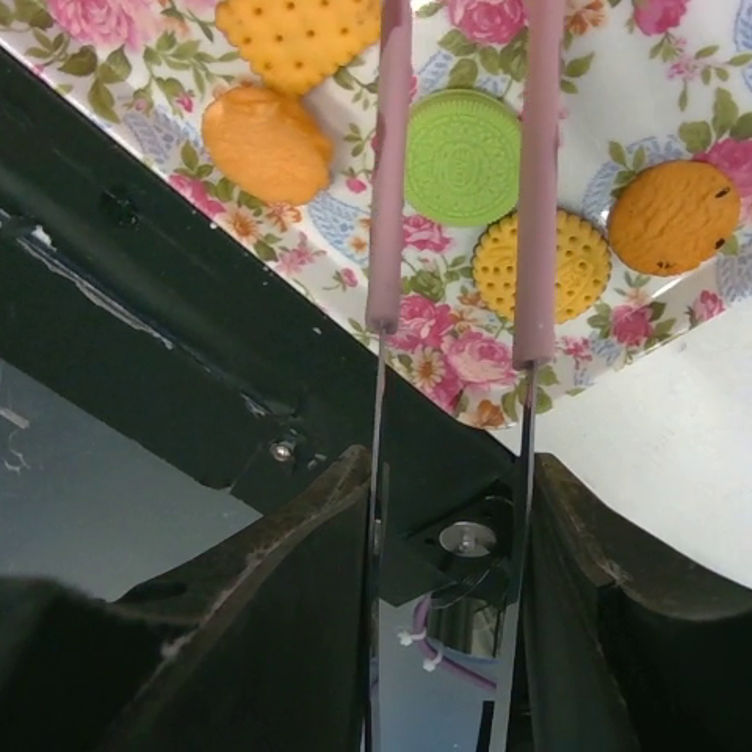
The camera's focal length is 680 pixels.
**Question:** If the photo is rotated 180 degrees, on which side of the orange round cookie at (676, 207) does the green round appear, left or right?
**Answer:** right

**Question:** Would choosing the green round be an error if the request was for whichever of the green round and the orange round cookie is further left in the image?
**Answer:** no

